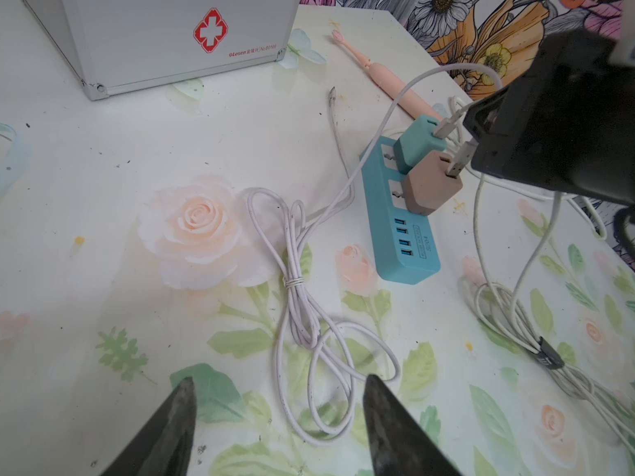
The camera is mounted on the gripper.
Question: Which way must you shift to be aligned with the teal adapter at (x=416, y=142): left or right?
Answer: right

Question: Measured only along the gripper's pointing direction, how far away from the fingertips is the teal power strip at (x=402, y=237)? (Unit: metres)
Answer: 0.174

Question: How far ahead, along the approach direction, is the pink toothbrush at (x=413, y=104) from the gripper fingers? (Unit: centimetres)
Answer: 39.7

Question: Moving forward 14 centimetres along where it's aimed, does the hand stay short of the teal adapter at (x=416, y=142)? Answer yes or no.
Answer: Yes

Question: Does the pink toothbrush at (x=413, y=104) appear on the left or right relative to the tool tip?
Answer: right

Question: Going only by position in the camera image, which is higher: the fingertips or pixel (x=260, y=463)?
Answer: The fingertips

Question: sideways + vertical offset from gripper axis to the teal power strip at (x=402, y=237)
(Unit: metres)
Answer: 0.115 to the right, 0.032 down

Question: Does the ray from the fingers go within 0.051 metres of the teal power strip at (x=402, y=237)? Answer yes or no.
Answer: No

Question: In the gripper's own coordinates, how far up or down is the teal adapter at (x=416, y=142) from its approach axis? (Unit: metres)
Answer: 0.042 up

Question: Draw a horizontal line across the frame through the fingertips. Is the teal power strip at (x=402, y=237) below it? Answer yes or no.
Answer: No

